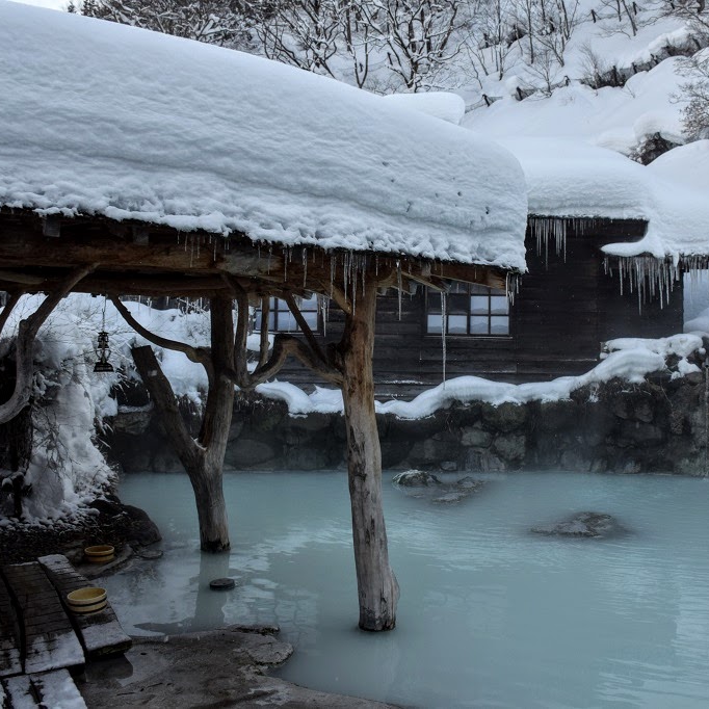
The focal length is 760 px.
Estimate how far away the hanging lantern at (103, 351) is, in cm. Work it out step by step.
Edge pixels: (103, 330), (103, 373)
Physical size ≈ 35.8 cm
Size in the image = 373 - 330 = 43 px
Depth = focal length * physical size / size in the image = 760 * 35.8 / 43 = 632.7 cm
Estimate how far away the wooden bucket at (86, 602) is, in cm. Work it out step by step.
Edge pixels: (66, 603), (107, 596)
Physical size ≈ 23.1 cm
Size in the image = sqrt((107 - 66)^2 + (603 - 596)^2) = 42 px
Depth = focal length * physical size / size in the image = 760 * 23.1 / 42 = 418.0 cm
